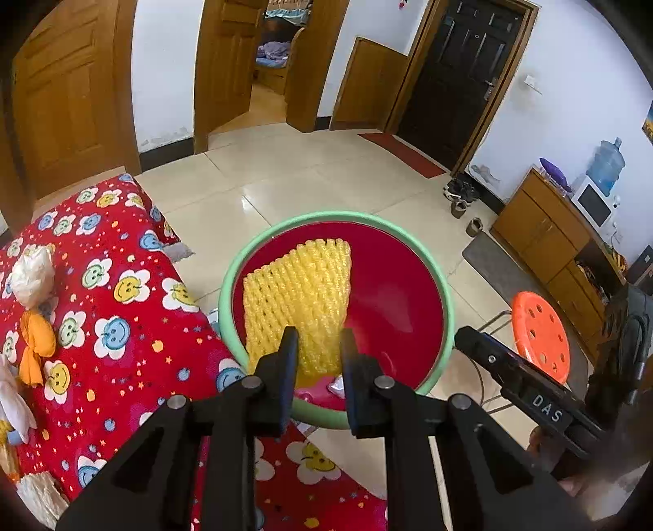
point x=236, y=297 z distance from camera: 0.228m.
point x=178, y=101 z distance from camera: 0.953m.
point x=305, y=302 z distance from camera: 0.132m.
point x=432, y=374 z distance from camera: 0.204m.
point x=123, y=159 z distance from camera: 0.972m.
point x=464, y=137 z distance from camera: 1.764m.
